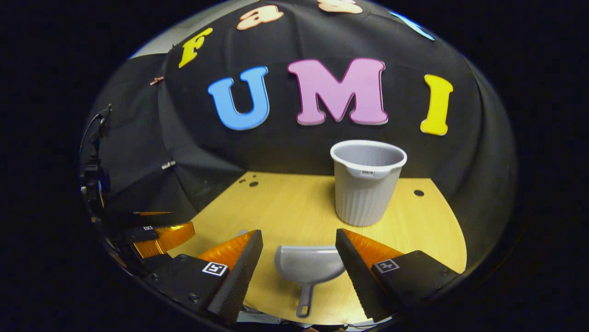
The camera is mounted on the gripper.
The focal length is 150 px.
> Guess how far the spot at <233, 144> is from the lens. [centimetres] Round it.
Approx. 71 cm.
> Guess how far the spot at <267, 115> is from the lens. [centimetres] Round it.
Approx. 57 cm.
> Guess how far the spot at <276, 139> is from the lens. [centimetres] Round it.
Approx. 64 cm.
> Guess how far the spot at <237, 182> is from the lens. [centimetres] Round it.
Approx. 77 cm.
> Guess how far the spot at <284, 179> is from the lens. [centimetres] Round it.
Approx. 74 cm.
